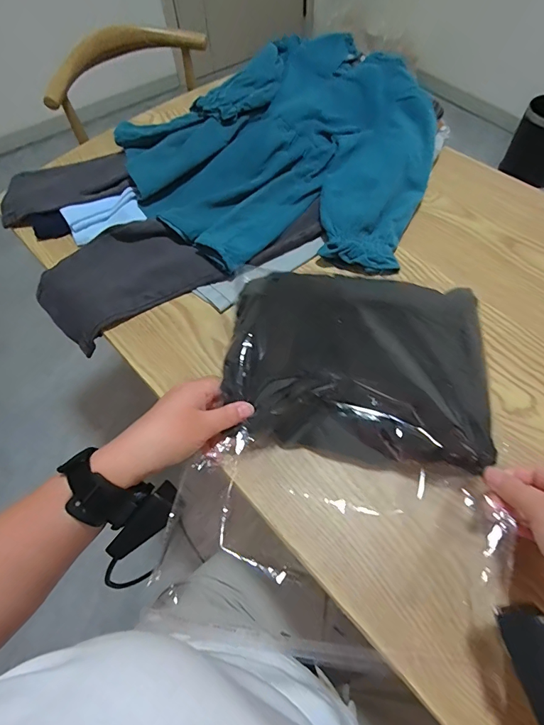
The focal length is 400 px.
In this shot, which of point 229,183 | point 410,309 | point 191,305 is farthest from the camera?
point 229,183

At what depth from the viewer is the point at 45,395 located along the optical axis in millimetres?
1291

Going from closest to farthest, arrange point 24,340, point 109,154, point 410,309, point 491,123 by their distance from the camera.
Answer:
point 410,309 < point 109,154 < point 24,340 < point 491,123

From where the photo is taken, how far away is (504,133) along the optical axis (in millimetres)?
1833

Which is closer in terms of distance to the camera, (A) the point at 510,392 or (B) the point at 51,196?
(A) the point at 510,392

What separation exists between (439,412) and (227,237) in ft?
1.080

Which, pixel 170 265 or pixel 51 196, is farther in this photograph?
pixel 51 196

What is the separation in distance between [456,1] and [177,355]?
7.981ft

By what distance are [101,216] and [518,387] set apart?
0.580m

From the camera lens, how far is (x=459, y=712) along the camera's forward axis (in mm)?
294

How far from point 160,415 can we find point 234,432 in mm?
76

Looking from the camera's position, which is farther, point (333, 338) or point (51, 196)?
point (51, 196)

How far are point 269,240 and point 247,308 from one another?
0.144m

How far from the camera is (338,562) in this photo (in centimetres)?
34.5

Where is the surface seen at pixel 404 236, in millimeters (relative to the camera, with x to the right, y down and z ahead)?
(179, -170, 536)

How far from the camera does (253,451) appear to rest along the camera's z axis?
1.279 ft

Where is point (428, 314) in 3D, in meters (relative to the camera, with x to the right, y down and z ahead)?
(0.158, -0.048, 0.399)

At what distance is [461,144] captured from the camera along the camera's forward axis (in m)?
1.942

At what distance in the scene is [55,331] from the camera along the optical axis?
1.387m

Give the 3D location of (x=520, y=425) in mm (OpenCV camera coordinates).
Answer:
(249, 63, 397)

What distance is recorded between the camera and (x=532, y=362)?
43.3cm

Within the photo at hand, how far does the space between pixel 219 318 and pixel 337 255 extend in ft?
0.556

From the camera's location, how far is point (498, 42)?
1901 millimetres
